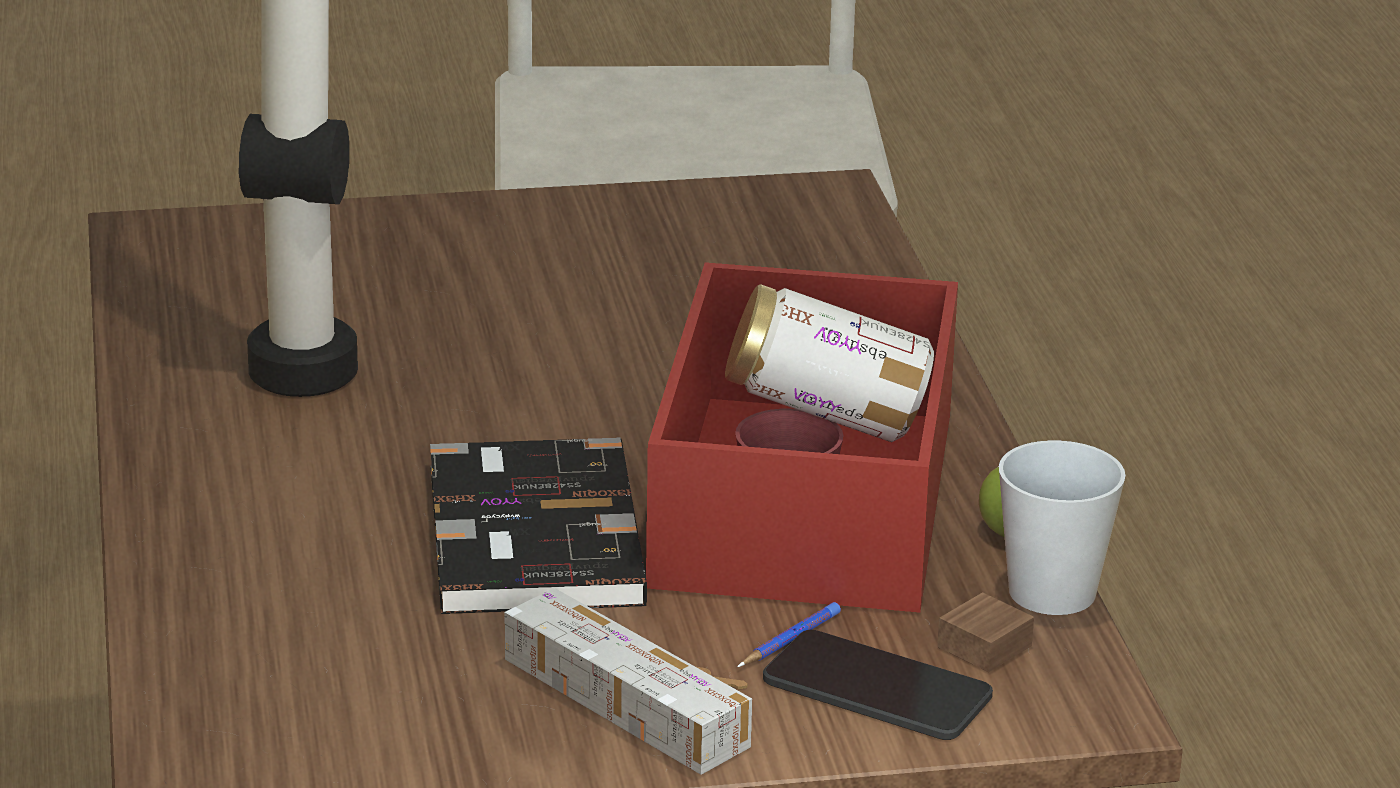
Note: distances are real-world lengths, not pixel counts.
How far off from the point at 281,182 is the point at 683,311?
0.397 m

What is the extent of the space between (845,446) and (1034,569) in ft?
0.896

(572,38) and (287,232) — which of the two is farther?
(572,38)

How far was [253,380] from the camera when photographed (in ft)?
8.867

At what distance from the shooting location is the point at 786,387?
2.463 m

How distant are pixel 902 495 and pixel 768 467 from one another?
97 millimetres

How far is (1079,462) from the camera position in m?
2.438

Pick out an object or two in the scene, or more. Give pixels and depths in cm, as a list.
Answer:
- pen [792, 633]: 237.6 cm
- cup [1057, 522]: 237.1 cm

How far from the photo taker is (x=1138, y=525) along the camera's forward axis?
3.967 metres

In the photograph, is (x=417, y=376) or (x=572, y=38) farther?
(x=572, y=38)

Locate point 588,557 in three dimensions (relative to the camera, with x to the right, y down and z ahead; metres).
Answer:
(-0.081, 0.119, 2.439)

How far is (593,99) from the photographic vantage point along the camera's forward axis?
153.36 inches

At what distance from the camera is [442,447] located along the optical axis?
8.464ft

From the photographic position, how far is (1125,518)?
13.062ft

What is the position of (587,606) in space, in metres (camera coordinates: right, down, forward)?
(-0.078, 0.148, 2.341)

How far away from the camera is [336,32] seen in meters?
5.280

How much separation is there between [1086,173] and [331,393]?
234.7 cm

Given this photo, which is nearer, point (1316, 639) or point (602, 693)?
point (602, 693)
